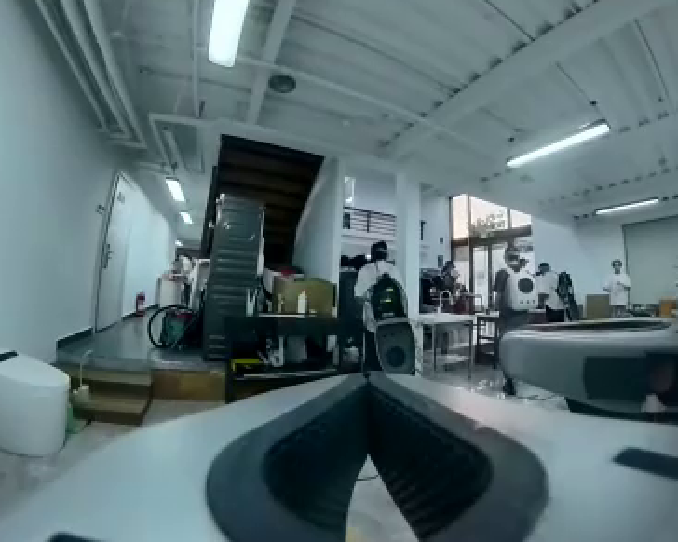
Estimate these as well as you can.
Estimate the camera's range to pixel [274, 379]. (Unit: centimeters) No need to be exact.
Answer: 224 cm.
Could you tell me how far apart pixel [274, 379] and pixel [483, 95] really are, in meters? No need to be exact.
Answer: 2.88 m.
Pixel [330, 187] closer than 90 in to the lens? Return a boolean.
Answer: False
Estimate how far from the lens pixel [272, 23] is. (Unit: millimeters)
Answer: 1358 mm.
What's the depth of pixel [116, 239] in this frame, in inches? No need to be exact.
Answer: 132 in.
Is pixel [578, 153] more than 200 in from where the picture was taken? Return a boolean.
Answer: False
